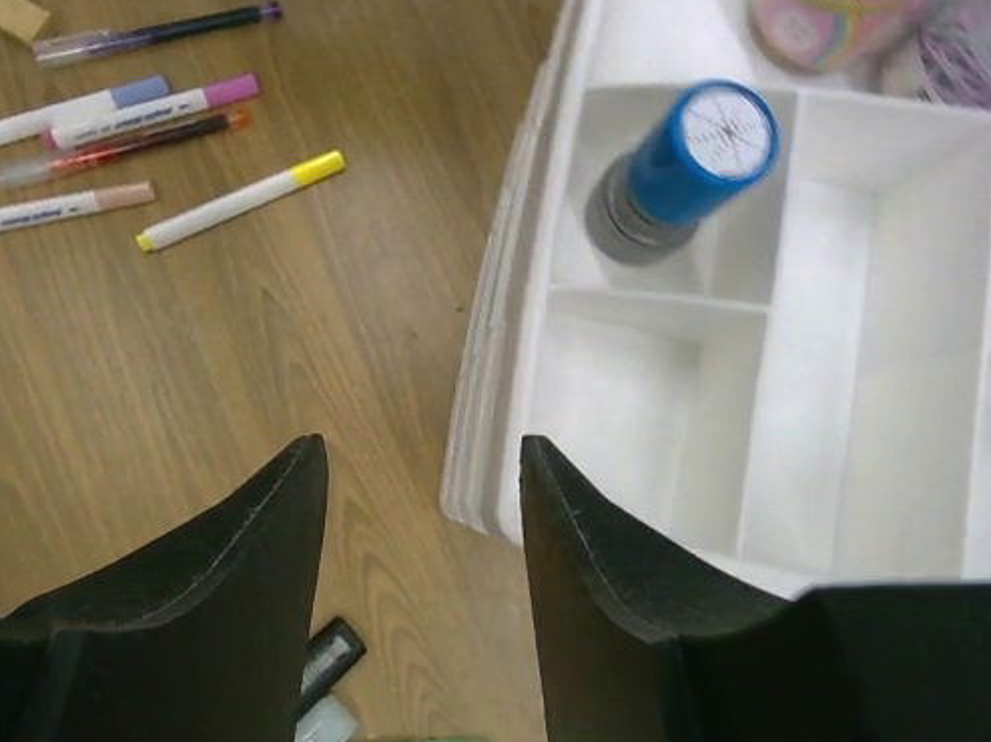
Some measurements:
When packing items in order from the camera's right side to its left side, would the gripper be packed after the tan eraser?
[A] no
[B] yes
A
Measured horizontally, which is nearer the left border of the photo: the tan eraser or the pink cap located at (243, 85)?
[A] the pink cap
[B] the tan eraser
B
